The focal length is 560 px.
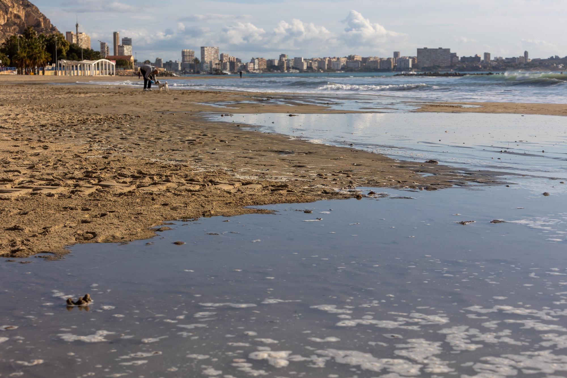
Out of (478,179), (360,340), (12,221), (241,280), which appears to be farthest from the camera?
(478,179)

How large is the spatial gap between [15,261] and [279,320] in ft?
6.78

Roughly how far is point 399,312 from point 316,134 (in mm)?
9072

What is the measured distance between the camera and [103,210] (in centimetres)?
520

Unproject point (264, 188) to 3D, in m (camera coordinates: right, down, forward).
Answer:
(-0.22, -0.01, 6.30)

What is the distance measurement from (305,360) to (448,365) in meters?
0.61

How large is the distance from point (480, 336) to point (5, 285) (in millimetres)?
2673

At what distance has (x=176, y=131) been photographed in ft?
38.9

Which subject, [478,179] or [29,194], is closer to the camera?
[29,194]

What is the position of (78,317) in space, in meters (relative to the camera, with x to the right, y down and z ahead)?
(-1.05, 0.66, 2.87)

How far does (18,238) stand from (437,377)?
3.38 meters

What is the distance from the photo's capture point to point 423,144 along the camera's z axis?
1039cm

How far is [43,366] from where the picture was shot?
2.36 meters

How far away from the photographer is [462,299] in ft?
10.3

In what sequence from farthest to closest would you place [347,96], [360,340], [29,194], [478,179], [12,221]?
1. [347,96]
2. [478,179]
3. [29,194]
4. [12,221]
5. [360,340]

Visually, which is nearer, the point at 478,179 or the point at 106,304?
the point at 106,304

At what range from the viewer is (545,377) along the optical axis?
230 cm

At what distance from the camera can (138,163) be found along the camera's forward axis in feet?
25.5

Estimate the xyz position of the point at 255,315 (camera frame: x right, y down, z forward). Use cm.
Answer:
(-14, 66, 291)

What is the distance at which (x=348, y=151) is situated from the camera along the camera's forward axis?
30.8ft

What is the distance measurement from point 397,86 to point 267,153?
3833 cm

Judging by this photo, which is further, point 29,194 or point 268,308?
point 29,194

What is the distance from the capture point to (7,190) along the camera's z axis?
5.88m
